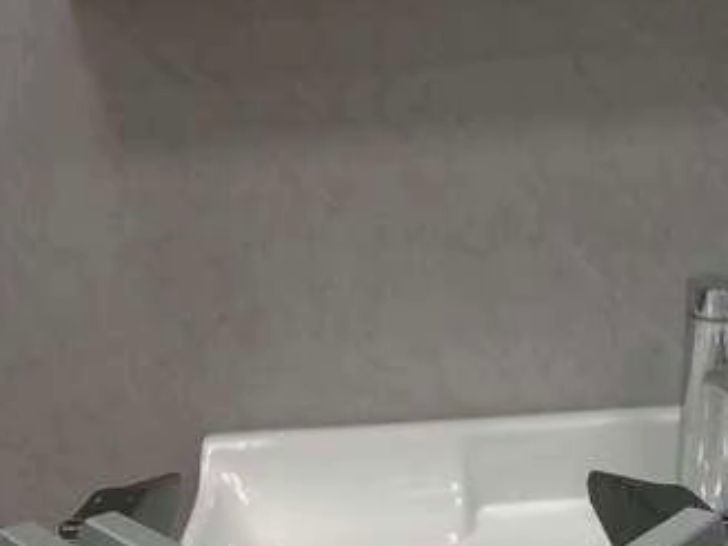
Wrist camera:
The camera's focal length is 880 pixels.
Depth reading at the tap at pixel (726, 391)?
24.5 inches

How much distance separates the camera from point (43, 229)?
27.3 inches

distance camera point (43, 149)
26.9 inches

Point (651, 3) is how far from the camera?
26.8 inches

